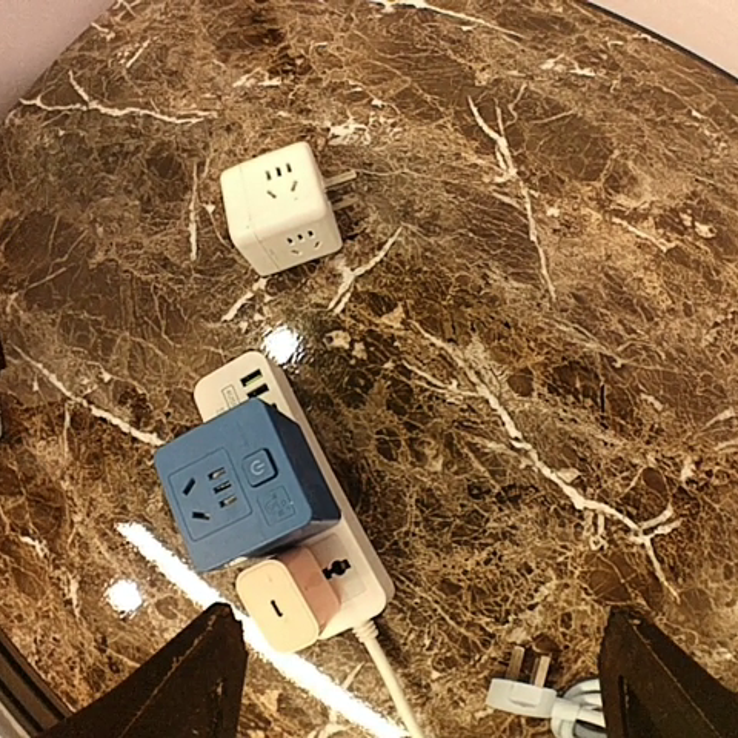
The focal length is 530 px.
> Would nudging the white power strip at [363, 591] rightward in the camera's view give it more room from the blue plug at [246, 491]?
yes
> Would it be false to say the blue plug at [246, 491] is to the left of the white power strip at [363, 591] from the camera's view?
no
